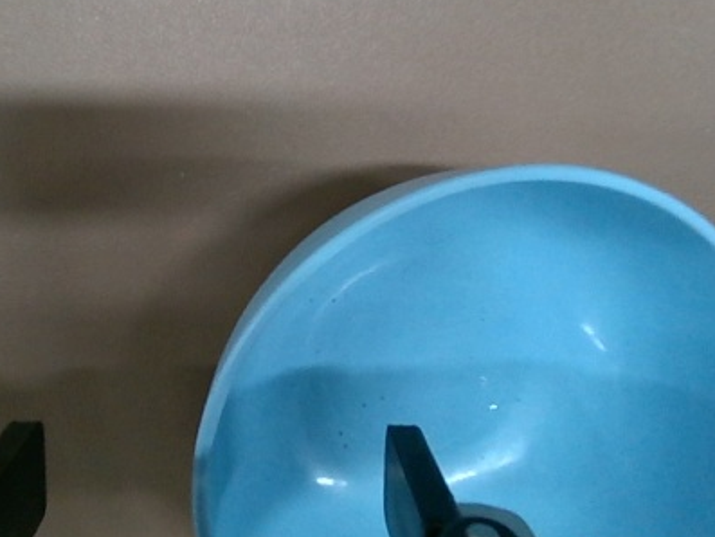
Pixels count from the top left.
Question: distance gripper fingertips→the blue bowl near (575, 339)? Tell me briefly.
Answer: That's about 10.0 cm.

